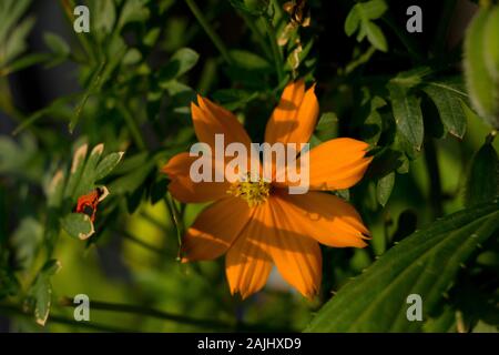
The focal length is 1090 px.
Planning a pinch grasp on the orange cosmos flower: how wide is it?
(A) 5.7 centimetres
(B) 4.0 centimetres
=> (A)
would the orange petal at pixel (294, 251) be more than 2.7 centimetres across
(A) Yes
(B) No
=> (B)
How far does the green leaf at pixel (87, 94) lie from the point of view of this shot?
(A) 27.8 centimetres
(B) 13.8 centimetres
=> (A)
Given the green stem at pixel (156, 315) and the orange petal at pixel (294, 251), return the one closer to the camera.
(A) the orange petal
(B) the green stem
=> (A)
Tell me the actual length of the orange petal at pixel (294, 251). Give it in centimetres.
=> 2.8 centimetres
